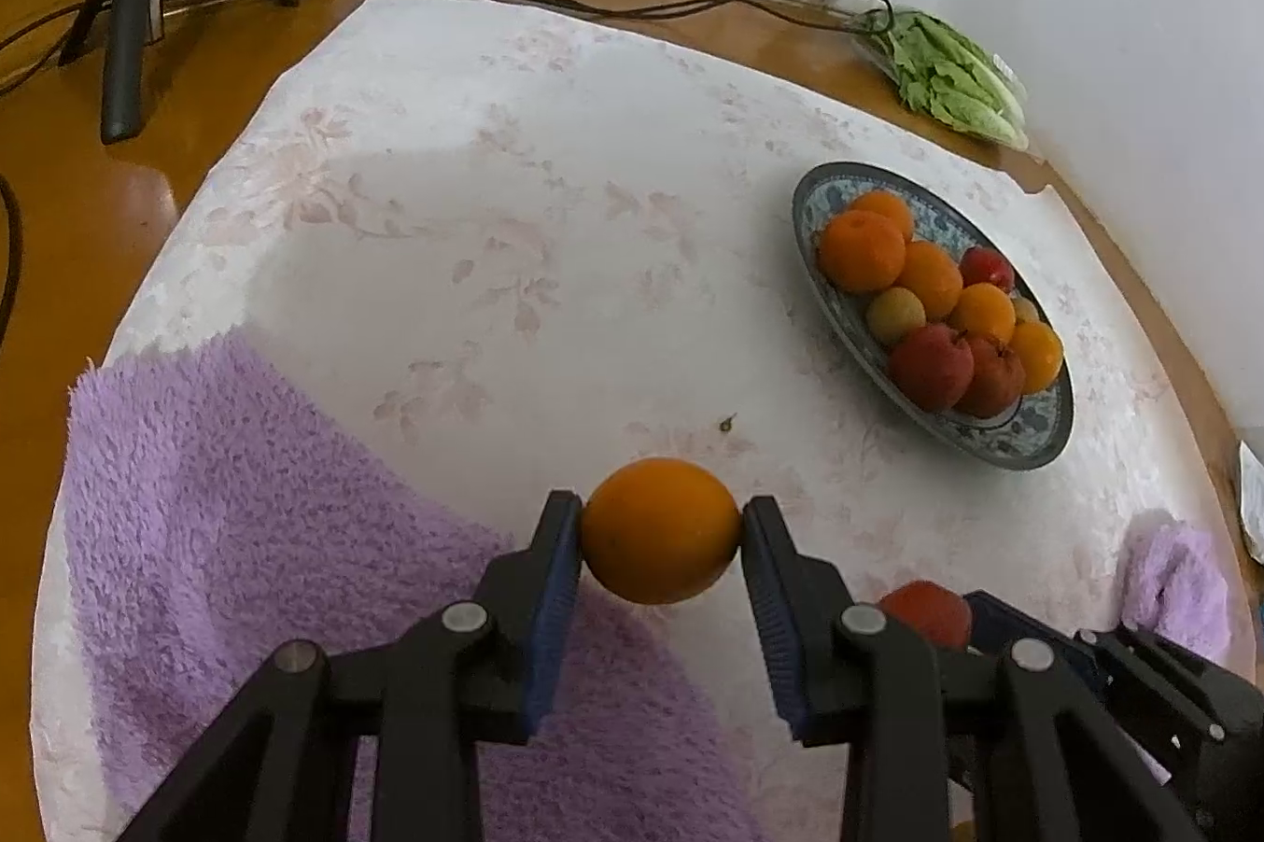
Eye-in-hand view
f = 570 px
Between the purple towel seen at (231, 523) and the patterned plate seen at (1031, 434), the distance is 28.8 cm.
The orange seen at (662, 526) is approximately 3.1 cm in width.
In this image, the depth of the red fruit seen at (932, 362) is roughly 18.9 cm.
